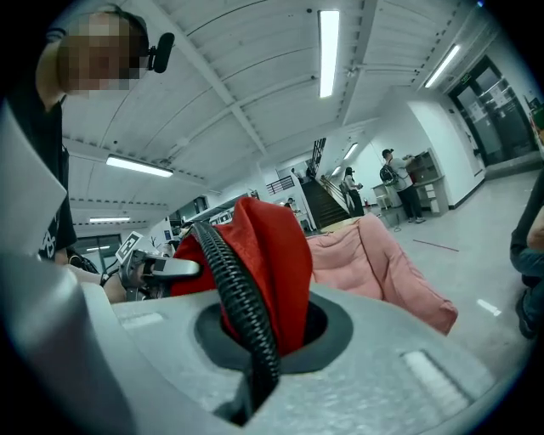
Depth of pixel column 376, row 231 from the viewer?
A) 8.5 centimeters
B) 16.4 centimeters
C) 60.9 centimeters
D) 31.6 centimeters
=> C
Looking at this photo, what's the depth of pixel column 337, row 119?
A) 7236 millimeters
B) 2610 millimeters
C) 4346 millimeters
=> B
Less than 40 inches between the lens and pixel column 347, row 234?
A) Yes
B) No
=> A
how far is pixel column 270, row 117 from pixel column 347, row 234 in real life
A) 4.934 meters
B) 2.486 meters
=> B
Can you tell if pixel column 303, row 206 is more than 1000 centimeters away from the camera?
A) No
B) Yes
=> A
